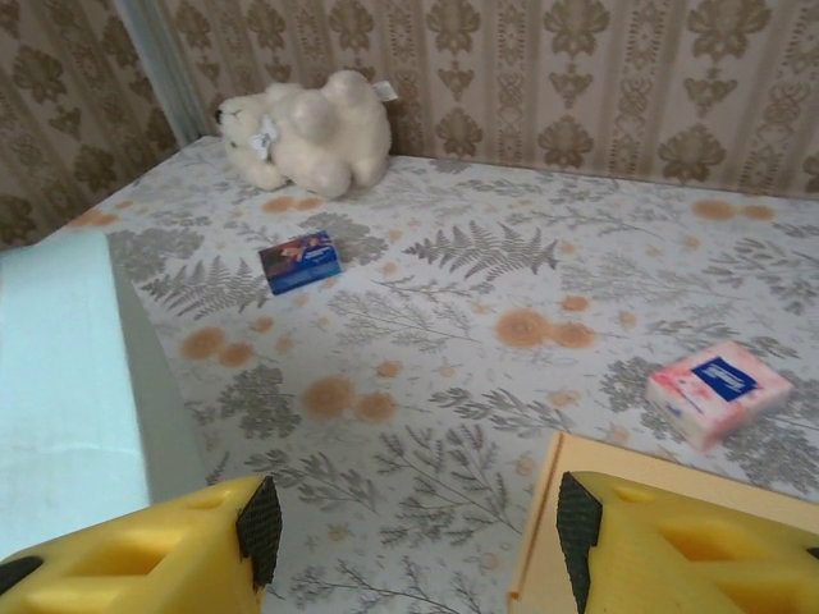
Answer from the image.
Find the left/right offset of the pink tissue packet located at (718, 389) relative to the tips of the gripper. Answer in a sentence.
Answer: The left/right gap between the gripper fingers and the pink tissue packet located at (718, 389) measures 20.3 cm to the right.
Should you shift left or right to be lined up with the blue packet located at (302, 261)? Answer in a sentence.
Answer: Relative to the gripper, the blue packet located at (302, 261) is on the left.
